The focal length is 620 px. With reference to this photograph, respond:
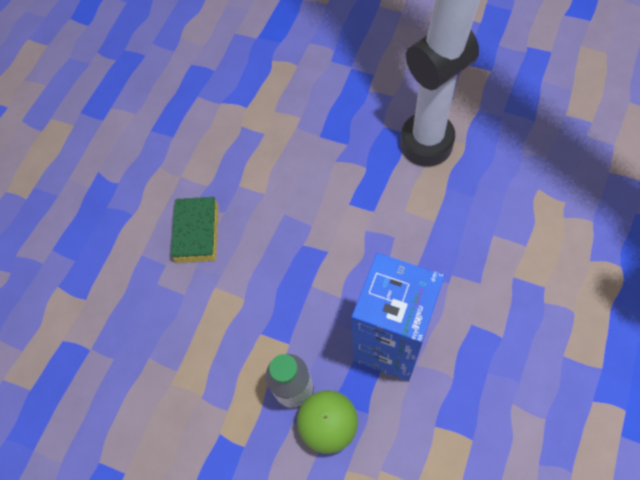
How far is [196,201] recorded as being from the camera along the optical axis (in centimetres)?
88.2

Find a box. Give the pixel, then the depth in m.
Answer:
(394, 315), 0.623 m

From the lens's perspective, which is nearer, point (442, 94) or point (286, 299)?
point (442, 94)

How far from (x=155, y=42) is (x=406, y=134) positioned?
1.527 feet

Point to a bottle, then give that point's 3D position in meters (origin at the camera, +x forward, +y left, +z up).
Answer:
[289,380], at (0.674, 0.033, -0.153)

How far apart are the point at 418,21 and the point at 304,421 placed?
67.7cm

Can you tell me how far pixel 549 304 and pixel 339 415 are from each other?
1.054ft

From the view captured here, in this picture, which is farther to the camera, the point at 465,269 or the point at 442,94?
the point at 465,269

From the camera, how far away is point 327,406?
0.715 meters

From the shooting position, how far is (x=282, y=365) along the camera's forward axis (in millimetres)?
677

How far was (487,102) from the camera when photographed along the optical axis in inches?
37.52

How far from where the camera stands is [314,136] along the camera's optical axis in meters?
0.947

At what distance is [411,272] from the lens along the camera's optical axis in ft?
2.102

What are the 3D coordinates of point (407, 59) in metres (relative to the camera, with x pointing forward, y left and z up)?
(0.754, -0.107, 0.220)

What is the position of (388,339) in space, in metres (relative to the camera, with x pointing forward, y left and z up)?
(0.648, -0.072, -0.104)

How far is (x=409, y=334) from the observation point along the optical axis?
0.614m

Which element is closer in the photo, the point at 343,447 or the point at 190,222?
the point at 343,447

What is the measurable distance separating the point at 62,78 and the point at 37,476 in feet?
2.040

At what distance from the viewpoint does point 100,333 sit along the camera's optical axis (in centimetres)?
83.8
